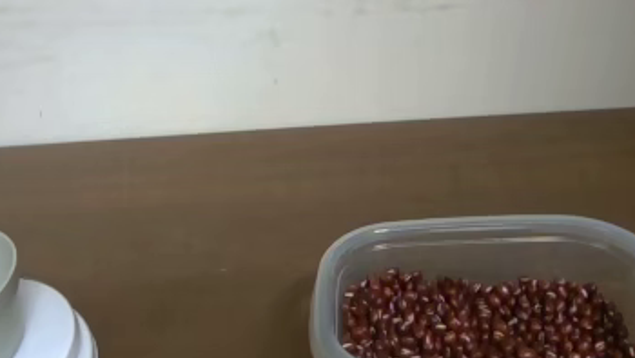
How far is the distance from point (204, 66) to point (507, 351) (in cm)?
43.7

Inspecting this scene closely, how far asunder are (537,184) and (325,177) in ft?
0.587

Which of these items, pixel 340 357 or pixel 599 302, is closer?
pixel 340 357

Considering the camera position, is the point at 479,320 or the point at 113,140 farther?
the point at 113,140

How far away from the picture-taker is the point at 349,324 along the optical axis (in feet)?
0.902

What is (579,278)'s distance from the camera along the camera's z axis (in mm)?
305

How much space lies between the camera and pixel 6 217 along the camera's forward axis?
0.512 m

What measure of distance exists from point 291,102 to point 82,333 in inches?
13.84

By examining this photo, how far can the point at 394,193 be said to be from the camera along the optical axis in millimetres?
492

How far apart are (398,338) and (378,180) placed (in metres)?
0.248

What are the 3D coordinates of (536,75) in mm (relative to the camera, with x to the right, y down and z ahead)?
(218, -103, 594)

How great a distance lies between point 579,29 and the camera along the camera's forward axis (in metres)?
0.572

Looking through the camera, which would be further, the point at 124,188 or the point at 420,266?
the point at 124,188

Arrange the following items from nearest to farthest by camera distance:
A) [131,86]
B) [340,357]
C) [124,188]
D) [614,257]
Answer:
[340,357]
[614,257]
[124,188]
[131,86]

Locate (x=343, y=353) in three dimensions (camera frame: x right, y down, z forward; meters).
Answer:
(0.010, 0.070, 0.234)

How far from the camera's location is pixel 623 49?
22.79 inches

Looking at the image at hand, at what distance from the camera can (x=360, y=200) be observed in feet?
1.600

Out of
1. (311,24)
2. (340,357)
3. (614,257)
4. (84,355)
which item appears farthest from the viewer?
(311,24)

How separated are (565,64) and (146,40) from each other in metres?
0.419

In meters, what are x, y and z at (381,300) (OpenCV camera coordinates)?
(0.032, 0.061, 0.293)

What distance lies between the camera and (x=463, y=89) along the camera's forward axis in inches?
23.82

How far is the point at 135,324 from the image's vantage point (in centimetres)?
37.3

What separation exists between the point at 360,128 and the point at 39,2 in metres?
0.345
